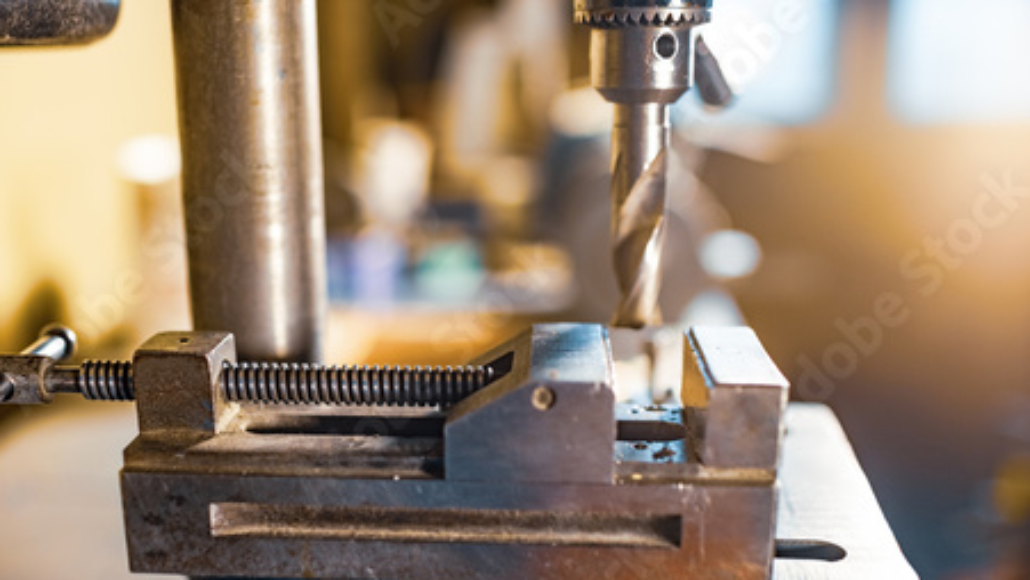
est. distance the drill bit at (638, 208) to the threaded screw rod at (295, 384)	120 millimeters
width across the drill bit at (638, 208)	15 millimeters
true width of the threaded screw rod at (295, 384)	10 millimeters
